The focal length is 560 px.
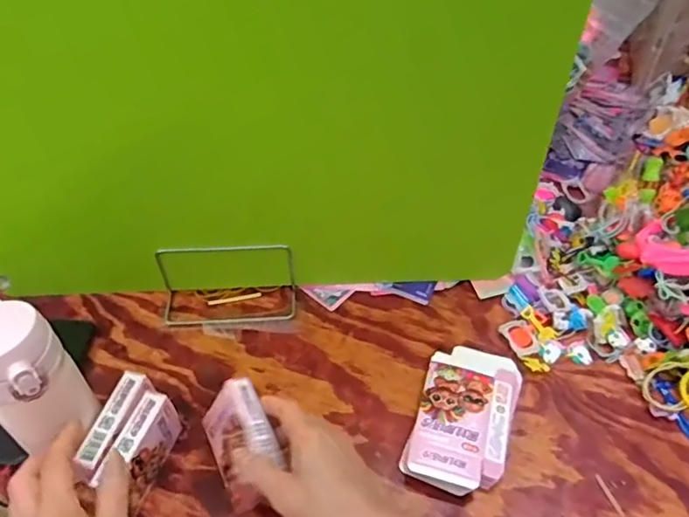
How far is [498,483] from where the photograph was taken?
0.508 m

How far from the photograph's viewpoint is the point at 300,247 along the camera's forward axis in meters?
0.716

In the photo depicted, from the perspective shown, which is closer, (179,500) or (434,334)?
(179,500)

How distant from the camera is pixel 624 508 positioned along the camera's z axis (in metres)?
0.494

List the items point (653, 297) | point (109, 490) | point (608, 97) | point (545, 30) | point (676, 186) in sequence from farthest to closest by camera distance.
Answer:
point (608, 97)
point (676, 186)
point (653, 297)
point (545, 30)
point (109, 490)

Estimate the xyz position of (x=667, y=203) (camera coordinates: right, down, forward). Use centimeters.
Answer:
(38.5, -6.5, 66.7)

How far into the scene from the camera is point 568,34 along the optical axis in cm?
47.1

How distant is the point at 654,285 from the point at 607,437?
0.605 ft

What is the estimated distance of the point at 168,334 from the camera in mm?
629

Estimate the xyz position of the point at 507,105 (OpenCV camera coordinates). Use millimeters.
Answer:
(158, -149, 543)

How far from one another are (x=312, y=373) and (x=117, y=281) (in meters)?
0.276

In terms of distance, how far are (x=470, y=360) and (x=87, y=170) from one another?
47.6 centimetres

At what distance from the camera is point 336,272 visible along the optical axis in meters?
0.717

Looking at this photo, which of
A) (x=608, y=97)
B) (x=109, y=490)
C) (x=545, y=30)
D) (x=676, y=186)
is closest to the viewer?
(x=109, y=490)

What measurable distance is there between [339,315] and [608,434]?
300mm

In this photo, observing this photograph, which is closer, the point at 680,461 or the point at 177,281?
the point at 680,461

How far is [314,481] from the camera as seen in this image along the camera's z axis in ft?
1.319

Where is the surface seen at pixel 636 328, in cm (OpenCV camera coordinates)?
(32.7, 7.9, 62.5)

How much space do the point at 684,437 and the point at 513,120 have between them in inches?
13.63

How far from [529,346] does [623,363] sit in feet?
0.324

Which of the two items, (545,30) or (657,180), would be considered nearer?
(545,30)

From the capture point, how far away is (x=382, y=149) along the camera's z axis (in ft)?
2.136

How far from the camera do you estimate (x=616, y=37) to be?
73.4 cm
